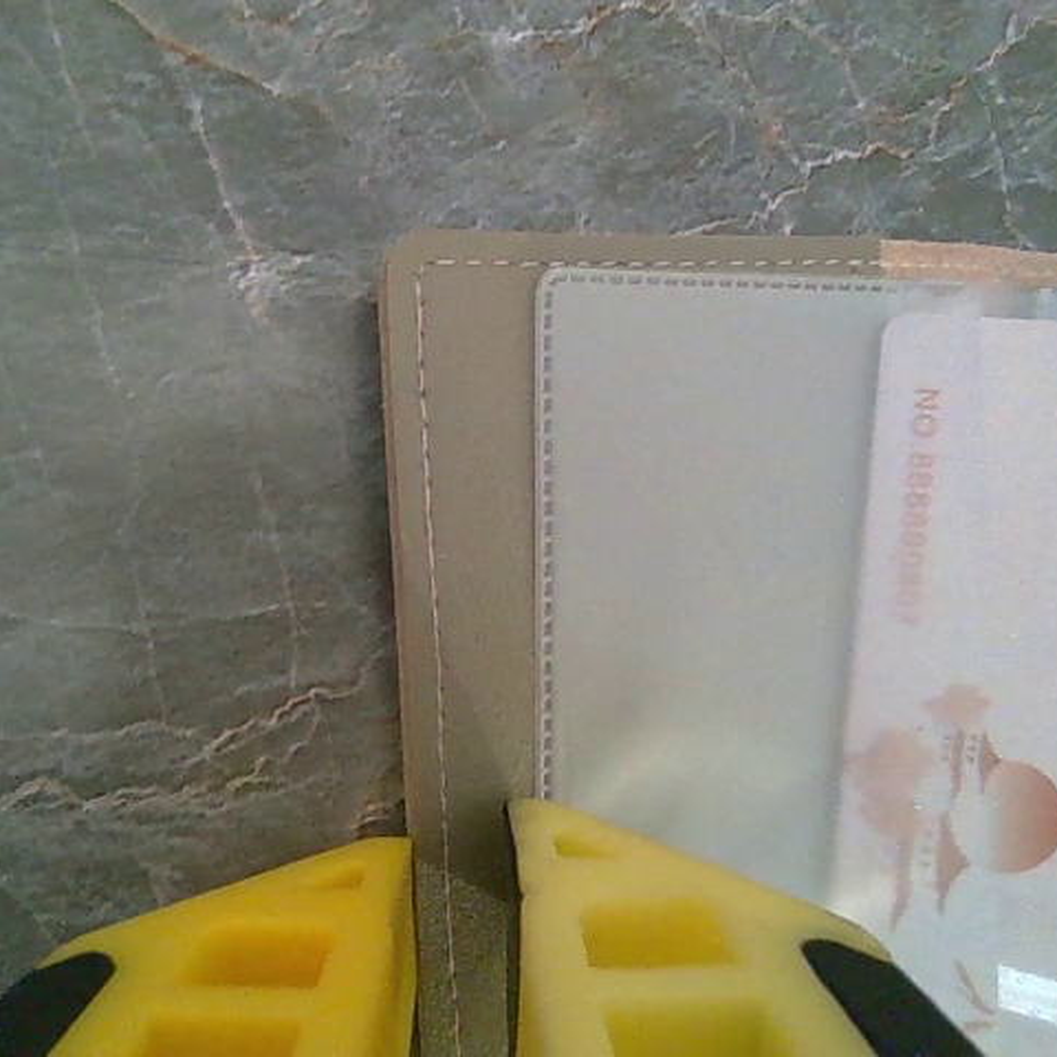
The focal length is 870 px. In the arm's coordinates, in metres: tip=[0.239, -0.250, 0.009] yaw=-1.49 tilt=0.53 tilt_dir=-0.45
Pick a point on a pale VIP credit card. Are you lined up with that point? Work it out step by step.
Pale VIP credit card: at (996, 853)
Spot straight below the gripper: (456, 850)
Error right in the image: about 0.068 m
Error up in the image: about -0.005 m
Image right, in the arm's axes = (cos(yaw), sin(yaw)) = (cos(-1.49), sin(-1.49)) = (0.081, -0.997)
Image up, in the arm's axes = (-sin(yaw), cos(yaw)) = (0.997, 0.081)
Move = error right * image right + error up * image up = 0.068 * (0.081, -0.997) + (-0.005) * (0.997, 0.081) = (0.001, -0.068) m
Goal = tip + move = (0.239, -0.250) + (0.001, -0.068) = (0.240, -0.318) m
Distance to move = sqrt(0.001^2 + (-0.068)^2) = 0.068 m
Lined up (within 0.02 m)? 0.068 >= 0.02, so no
